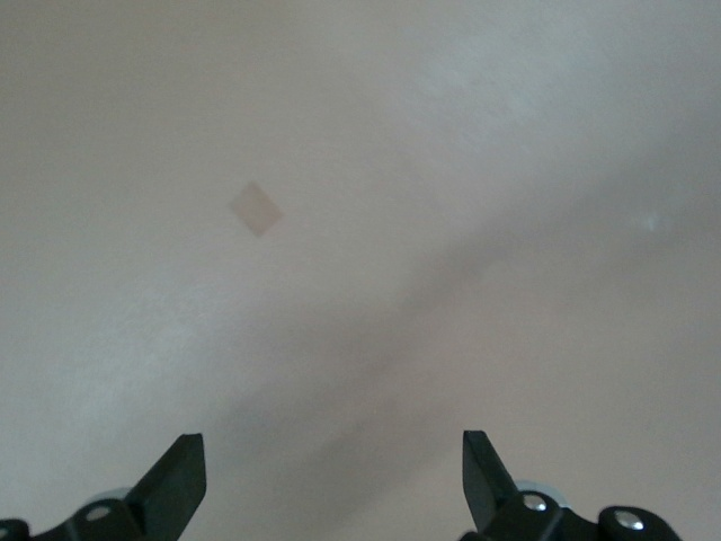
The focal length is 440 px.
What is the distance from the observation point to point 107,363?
30.1 cm

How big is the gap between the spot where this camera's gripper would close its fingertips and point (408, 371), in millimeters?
129

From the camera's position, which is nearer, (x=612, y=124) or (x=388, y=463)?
(x=612, y=124)

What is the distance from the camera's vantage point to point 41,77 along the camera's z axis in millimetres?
281

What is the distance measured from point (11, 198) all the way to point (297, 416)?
243mm

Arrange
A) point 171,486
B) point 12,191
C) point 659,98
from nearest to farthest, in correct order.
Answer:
point 171,486
point 659,98
point 12,191

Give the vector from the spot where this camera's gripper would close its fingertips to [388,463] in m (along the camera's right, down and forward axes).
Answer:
(0.027, 0.066, 0.131)

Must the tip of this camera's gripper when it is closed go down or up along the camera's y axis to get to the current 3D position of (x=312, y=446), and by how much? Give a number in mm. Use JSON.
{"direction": "down", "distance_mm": 55}

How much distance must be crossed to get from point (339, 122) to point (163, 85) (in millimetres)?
116

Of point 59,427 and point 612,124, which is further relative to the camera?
point 59,427

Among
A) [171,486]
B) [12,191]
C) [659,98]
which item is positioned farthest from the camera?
[12,191]

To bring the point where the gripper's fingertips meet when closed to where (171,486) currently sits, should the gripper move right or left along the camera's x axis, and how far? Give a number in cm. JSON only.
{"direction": "left", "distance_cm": 4.5}

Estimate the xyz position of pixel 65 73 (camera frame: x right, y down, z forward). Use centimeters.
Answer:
(-19.3, -13.0, 28.0)

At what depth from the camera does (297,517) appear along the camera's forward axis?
0.304 meters

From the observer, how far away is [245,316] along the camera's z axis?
291mm

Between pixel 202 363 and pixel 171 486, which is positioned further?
pixel 202 363

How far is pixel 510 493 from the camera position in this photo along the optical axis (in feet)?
0.367

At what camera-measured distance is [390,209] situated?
0.277m

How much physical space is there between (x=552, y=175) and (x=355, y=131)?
0.125m

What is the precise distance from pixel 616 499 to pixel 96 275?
381 mm

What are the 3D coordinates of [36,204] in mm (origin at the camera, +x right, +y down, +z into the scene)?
(-220, -48, 291)

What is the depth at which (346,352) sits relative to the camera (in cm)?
28.9

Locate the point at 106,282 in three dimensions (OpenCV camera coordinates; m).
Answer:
(-0.175, 0.005, 0.294)

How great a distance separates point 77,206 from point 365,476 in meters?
0.266

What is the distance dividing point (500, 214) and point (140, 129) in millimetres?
238

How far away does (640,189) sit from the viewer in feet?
0.872

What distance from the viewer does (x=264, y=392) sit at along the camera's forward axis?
0.296 m
